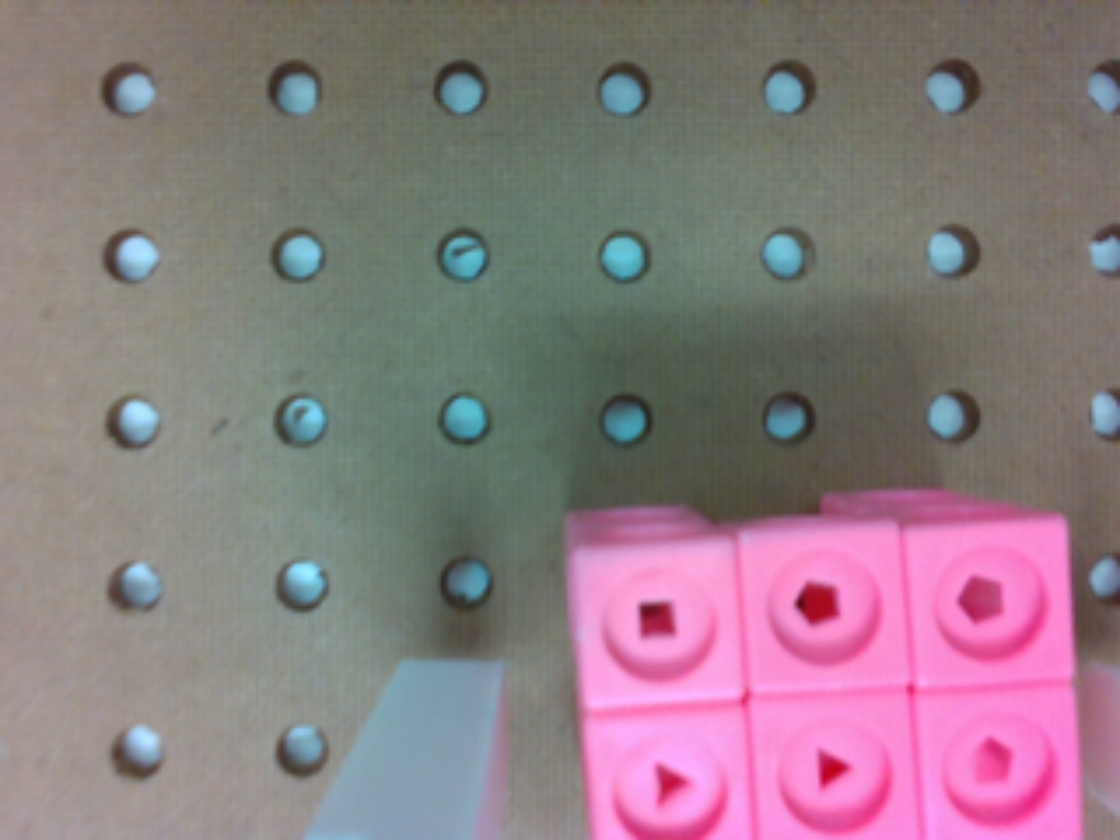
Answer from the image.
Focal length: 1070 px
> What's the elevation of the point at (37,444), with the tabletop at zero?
0.0 cm
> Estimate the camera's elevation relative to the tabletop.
16.5 cm
